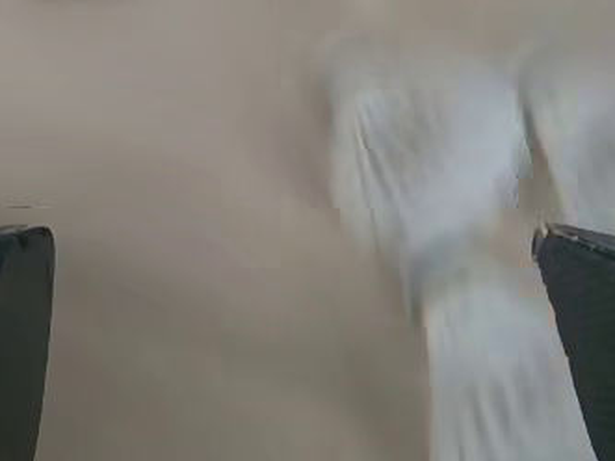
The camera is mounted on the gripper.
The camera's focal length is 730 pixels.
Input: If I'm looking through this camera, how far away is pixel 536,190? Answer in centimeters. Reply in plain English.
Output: Pixel 536,190 has a depth from the camera of 23.3 centimetres.
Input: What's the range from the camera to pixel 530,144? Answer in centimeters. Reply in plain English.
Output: Seen from the camera, pixel 530,144 lies at a depth of 24.3 centimetres.
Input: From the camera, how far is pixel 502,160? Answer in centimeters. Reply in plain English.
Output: From the lens, pixel 502,160 is about 23.8 centimetres away.
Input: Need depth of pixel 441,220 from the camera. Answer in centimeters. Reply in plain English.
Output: Looking through the camera, pixel 441,220 is about 22.4 centimetres away.
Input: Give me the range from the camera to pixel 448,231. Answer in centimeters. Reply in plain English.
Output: Pixel 448,231 sits 22.2 centimetres from the camera.
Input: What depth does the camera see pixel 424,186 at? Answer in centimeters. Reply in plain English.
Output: Seen from the camera, pixel 424,186 lies at a depth of 23.1 centimetres.
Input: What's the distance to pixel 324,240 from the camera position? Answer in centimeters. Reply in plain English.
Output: Pixel 324,240 appears at a camera distance of 21.8 centimetres.
